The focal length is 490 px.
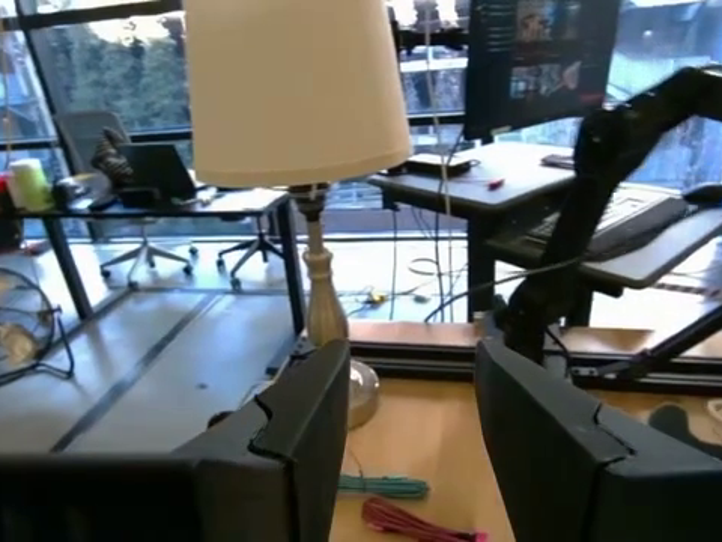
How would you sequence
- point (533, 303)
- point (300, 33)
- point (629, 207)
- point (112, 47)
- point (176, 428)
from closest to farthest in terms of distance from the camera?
1. point (300, 33)
2. point (533, 303)
3. point (629, 207)
4. point (176, 428)
5. point (112, 47)

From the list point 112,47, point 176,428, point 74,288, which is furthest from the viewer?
point 112,47

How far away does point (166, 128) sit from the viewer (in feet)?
11.53

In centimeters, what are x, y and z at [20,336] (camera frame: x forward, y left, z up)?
(227.3, 159.7, -30.7)

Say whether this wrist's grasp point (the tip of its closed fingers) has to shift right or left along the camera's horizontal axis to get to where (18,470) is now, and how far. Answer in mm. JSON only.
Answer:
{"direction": "left", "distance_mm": 36}

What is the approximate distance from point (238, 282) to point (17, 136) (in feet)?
6.94

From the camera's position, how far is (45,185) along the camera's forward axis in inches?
89.27

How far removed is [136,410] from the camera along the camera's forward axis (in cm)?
211.2

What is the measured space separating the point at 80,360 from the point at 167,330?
45.5cm

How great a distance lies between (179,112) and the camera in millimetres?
3446

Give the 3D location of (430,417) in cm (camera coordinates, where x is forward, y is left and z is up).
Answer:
(68.9, -10.0, -20.9)

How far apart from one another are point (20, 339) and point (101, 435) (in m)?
0.71

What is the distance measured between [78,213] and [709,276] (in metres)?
3.29

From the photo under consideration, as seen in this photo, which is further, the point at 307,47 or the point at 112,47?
the point at 112,47

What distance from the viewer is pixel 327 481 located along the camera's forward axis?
80 mm

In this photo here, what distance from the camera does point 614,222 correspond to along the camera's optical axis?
1079 millimetres

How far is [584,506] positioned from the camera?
61mm

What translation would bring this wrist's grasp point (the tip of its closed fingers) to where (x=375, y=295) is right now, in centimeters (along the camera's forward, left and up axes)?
(271.5, -7.2, -12.4)

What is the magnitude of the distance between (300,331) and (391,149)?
2185mm

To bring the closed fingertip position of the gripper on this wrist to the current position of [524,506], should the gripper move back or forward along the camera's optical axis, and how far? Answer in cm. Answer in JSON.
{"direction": "back", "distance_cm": 3.0}

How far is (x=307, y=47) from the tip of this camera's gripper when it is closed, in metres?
0.41

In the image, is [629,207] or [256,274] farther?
[256,274]

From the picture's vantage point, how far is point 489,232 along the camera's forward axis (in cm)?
112.6

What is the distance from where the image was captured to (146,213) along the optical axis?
2115 mm

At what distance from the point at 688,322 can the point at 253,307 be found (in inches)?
98.50

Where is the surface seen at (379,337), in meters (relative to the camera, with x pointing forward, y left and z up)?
(0.865, -0.034, -0.119)

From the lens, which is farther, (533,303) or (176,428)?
(176,428)
